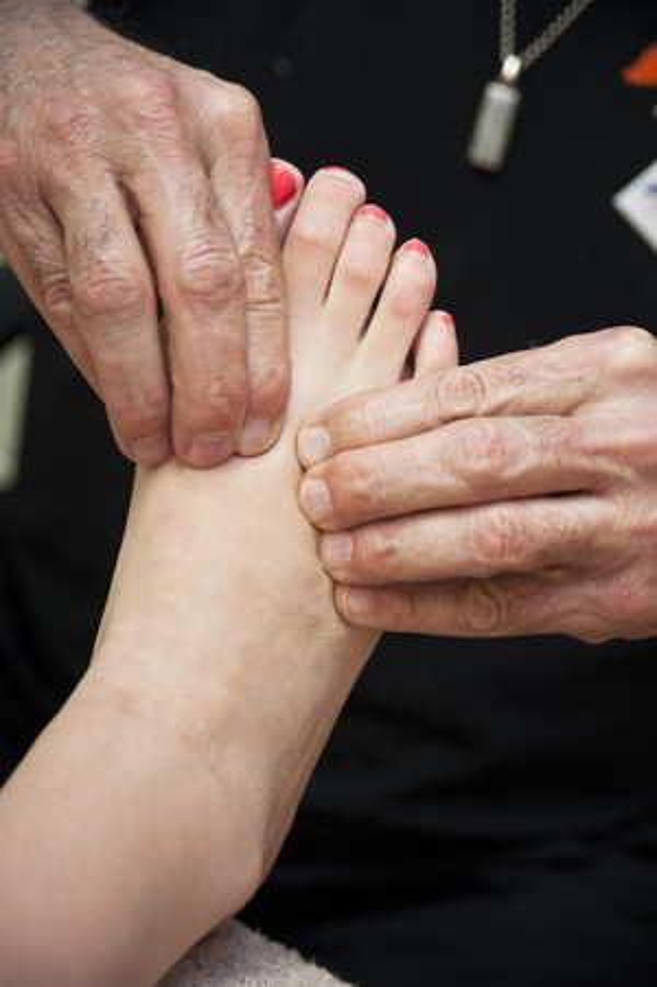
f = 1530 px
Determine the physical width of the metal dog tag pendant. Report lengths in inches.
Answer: 0.5
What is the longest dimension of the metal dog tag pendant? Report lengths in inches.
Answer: 1.1
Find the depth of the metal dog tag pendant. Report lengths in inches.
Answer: 19.5
